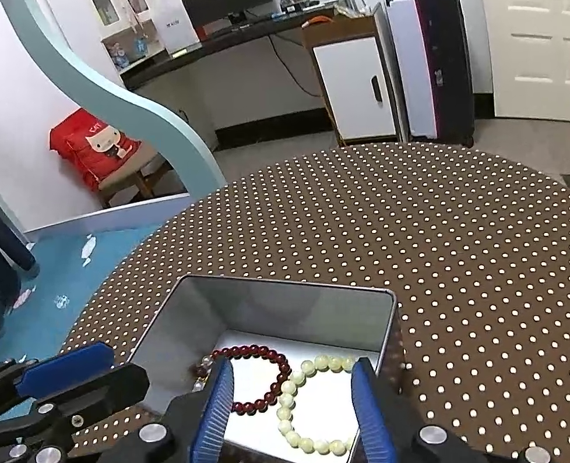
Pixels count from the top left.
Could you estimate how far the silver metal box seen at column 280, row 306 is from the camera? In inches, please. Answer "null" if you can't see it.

8.6

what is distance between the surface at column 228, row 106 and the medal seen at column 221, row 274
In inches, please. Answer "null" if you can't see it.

null

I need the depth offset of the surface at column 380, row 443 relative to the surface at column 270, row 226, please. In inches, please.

-11.6

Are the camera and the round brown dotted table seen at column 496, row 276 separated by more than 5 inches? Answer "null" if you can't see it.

yes

